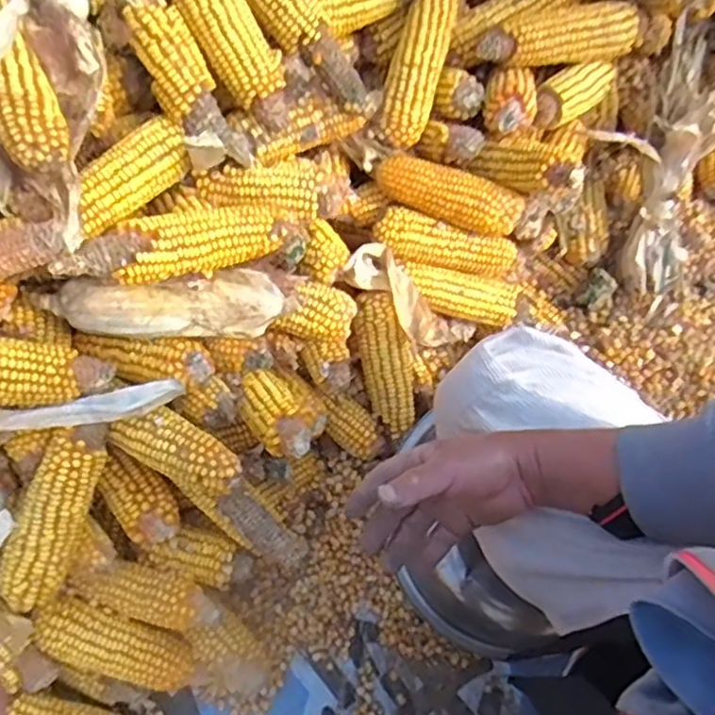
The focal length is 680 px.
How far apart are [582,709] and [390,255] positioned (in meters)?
0.455

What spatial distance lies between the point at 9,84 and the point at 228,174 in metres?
0.201

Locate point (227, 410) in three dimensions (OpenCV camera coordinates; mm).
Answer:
(-116, 48, 606)

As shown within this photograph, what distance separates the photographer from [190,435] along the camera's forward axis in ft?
1.897

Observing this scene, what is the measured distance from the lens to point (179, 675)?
2.060 ft

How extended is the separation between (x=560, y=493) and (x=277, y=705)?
1.274 ft

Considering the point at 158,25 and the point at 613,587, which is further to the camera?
the point at 158,25

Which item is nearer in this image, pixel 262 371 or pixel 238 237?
pixel 238 237

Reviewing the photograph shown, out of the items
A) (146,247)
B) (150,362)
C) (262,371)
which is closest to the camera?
(146,247)

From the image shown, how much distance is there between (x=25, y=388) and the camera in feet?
1.737

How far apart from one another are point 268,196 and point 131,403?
0.720 ft

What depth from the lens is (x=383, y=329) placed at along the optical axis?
70.4 cm

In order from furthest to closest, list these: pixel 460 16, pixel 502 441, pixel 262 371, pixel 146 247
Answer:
1. pixel 460 16
2. pixel 262 371
3. pixel 146 247
4. pixel 502 441

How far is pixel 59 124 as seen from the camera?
456 millimetres

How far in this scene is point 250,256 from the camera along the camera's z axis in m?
0.584

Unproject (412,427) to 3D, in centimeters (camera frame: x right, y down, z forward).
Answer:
(5.9, 7.5, 72.3)

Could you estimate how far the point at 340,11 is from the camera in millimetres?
666

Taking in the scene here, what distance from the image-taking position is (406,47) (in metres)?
0.680

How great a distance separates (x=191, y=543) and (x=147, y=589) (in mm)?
55

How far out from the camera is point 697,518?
16.03 inches

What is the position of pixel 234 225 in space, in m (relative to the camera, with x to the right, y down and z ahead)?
(-0.102, -0.109, 0.561)

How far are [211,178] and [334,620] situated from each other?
449 mm
